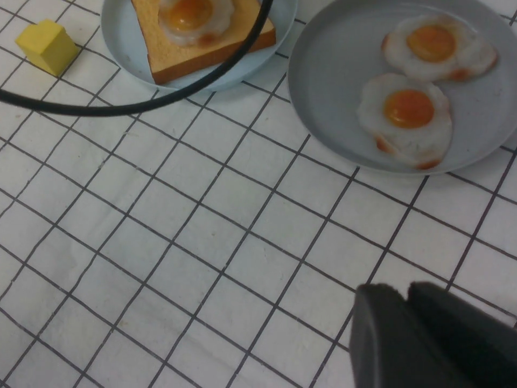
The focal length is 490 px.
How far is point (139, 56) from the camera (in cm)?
47.4
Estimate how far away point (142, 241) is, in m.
0.41
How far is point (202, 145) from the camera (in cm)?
42.9
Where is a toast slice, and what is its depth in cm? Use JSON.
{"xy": [175, 61], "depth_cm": 44.2}
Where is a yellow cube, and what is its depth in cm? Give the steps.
Pixel: (48, 47)
Opposite edges: (33, 63), (63, 27)
Apparent size = √((63 - 33)² + (63 - 27)²) = 47 px
Real size ≈ 4.7 cm
Depth = focal length × real size / apparent size = 490 × 4.7 / 47 = 49.0 cm
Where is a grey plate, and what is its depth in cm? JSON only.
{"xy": [338, 60], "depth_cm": 43.5}
